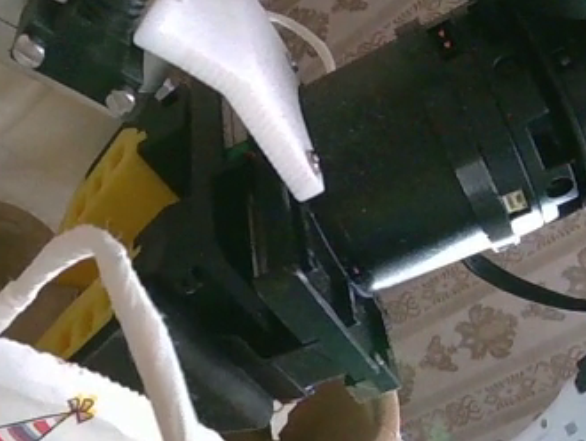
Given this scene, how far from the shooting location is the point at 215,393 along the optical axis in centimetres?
16.4

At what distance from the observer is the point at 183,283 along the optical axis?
14.7 cm

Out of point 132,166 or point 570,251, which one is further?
point 570,251

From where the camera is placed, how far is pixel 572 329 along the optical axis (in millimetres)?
787

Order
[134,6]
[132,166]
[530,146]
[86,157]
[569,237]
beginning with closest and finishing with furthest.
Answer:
[134,6] → [530,146] → [132,166] → [86,157] → [569,237]

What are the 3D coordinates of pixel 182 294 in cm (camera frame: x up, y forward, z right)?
(-1.6, 14.9, -2.4)

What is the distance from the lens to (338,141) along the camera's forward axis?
0.523ft

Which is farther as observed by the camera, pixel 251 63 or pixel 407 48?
pixel 407 48

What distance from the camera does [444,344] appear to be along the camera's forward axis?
2.751 ft

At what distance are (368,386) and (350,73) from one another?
2.96 inches

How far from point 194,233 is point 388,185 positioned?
44 millimetres

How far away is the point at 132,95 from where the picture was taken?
0.13 metres

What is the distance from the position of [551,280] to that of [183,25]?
74.0cm

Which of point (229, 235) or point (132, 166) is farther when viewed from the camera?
point (132, 166)

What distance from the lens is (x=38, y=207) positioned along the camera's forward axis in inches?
9.15

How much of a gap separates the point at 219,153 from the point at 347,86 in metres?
0.03

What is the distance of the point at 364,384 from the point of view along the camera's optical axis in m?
0.17

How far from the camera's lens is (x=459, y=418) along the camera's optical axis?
84.0cm

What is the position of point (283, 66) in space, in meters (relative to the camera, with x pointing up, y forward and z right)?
(0.036, 0.163, -0.003)

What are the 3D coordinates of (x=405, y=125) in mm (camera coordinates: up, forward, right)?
(21, 156, 24)

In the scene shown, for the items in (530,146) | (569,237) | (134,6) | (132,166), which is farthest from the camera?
(569,237)

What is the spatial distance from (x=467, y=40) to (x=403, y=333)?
0.73m

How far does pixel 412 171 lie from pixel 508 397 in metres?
0.73
